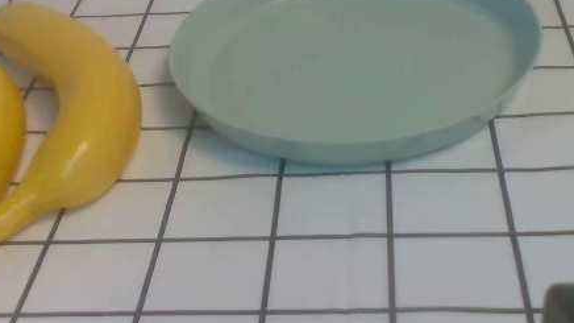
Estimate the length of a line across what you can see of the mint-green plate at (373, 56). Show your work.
Physical span ≈ 19.9 cm
Edges: (173, 72), (538, 44)
Span in pixels = √((538 - 173)² + (72 - 44)²) = 366 px
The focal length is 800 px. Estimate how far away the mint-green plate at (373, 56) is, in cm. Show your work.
Depth = focal length × physical span / span in pixels = 800 × 19.9 / 366 = 43.5 cm
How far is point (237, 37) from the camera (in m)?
0.497
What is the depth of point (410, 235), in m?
0.349
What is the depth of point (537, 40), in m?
0.430
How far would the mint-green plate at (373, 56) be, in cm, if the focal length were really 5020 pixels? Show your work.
Depth = focal length × physical span / span in pixels = 5020 × 19.9 / 366 = 272.9 cm
